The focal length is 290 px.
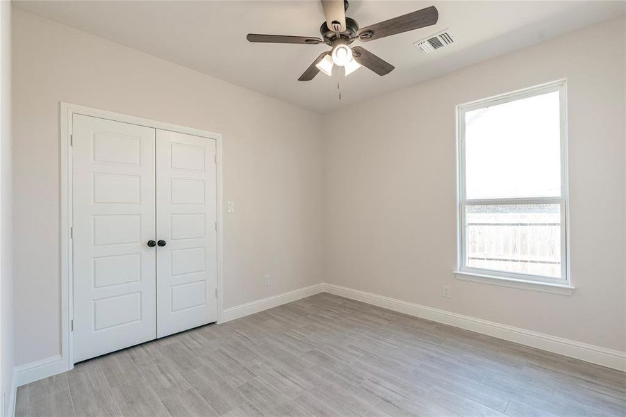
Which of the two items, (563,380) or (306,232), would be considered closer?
(563,380)

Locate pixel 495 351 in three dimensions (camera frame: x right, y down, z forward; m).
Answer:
(1.69, 1.33, 2.67)

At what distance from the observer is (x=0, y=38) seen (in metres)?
1.30

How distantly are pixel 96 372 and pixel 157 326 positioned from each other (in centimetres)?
63

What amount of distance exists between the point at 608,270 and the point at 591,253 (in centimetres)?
17

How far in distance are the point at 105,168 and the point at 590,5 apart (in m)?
4.27

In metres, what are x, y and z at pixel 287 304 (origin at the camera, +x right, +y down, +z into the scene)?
(-0.37, 1.36, 4.10)

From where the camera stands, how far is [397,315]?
3.64m

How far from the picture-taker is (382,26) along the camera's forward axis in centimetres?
198

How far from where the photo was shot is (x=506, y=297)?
115 inches

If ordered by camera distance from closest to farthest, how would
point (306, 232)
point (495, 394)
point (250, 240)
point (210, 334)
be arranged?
point (495, 394) < point (210, 334) < point (250, 240) < point (306, 232)

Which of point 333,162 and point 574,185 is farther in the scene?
point 333,162

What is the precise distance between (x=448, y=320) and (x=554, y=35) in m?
3.02

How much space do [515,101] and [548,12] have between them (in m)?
0.82

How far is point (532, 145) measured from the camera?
285 centimetres

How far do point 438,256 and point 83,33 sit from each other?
421cm

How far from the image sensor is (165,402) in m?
2.01

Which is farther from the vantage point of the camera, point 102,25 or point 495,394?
point 102,25

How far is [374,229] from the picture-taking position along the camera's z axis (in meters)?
4.08

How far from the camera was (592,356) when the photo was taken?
246 centimetres

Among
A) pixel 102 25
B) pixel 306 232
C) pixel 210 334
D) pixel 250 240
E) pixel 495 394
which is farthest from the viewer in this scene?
pixel 306 232

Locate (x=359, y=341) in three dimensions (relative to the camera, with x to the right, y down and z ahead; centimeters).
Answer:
(47, 135, 291)

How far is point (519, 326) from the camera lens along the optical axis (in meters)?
2.84
